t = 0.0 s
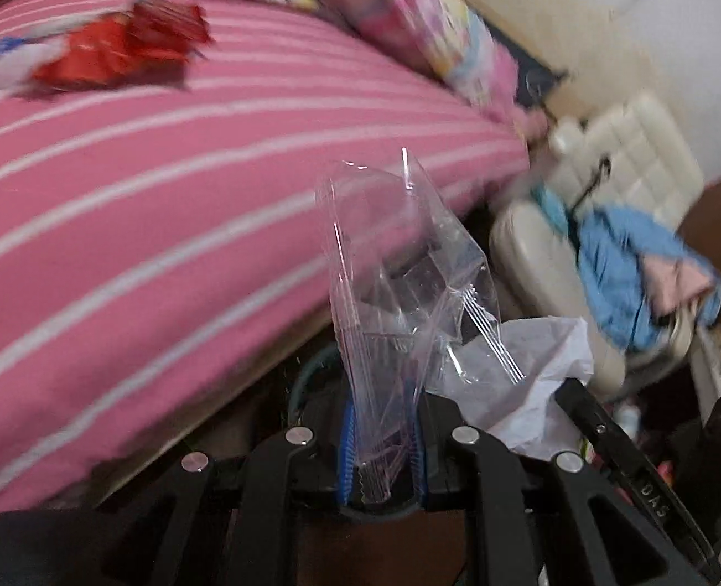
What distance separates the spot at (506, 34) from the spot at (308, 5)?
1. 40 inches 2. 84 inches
1.
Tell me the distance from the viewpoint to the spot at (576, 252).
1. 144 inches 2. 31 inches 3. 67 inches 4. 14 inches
2.
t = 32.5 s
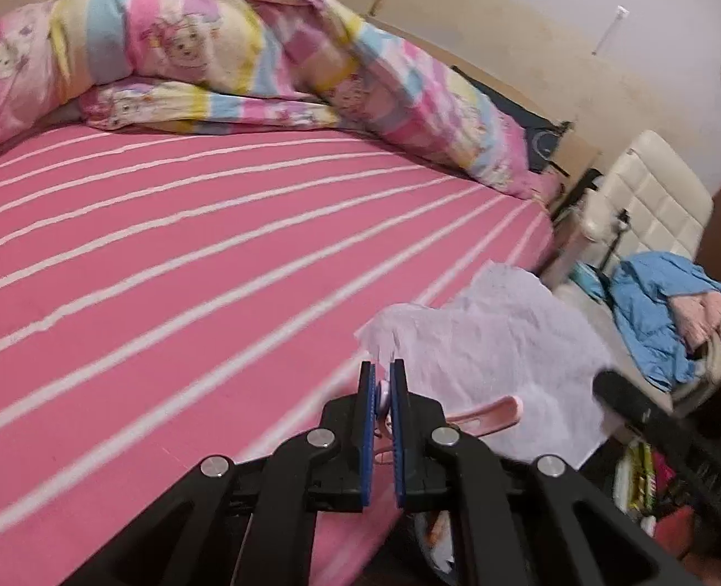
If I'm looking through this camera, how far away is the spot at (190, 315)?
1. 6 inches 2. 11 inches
2.
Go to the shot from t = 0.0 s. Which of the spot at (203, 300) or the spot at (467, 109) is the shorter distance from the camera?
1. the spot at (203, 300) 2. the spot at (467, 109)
1.
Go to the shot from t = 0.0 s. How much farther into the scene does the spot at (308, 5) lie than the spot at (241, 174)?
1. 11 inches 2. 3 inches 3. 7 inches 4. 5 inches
1.
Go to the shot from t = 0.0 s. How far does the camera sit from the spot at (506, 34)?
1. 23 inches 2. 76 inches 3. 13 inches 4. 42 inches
4.
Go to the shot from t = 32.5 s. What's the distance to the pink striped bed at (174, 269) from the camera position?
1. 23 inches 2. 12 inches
2.
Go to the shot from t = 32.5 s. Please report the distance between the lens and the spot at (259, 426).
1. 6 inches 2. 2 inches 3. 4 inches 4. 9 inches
4.
